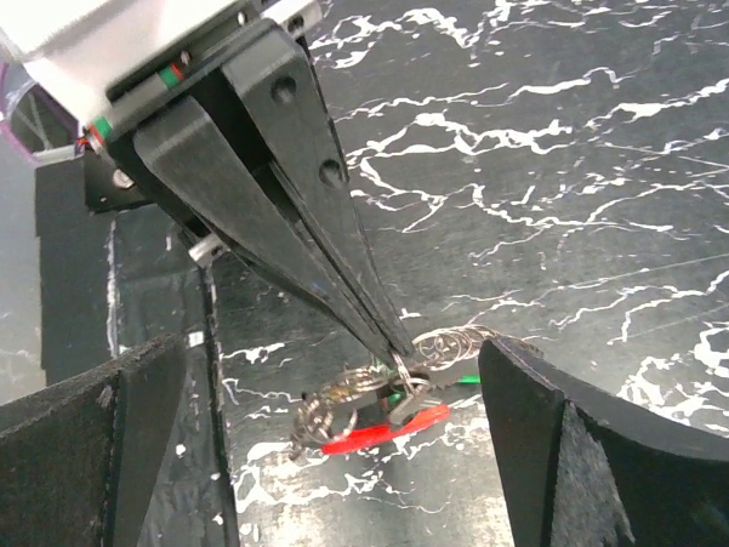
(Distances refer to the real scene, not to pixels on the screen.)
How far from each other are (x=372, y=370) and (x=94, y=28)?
15.0 centimetres

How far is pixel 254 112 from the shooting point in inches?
5.83

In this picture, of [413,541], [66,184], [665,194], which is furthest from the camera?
[66,184]

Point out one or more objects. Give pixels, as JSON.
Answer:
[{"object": "keys", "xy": [463, 380]}, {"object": "keyring", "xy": [352, 398]}, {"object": "red strip", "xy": [376, 432]}]

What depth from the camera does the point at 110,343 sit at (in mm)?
365

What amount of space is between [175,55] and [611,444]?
0.463 feet

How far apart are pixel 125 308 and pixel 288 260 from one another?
0.250 meters

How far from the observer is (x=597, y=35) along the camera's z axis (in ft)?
1.419

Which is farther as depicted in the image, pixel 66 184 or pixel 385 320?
pixel 66 184

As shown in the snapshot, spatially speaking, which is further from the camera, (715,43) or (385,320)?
(715,43)

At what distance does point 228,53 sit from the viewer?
145 millimetres

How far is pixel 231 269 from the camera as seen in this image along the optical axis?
1.251 ft

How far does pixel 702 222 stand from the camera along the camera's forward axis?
370 mm

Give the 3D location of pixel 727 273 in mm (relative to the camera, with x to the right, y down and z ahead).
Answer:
(245, 0, 356)

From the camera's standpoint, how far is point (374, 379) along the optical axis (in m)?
0.211

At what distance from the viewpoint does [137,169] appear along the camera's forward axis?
0.508 ft

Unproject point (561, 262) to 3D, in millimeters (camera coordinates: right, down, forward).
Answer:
(136, -7, 366)

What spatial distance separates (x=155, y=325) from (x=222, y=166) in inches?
9.96
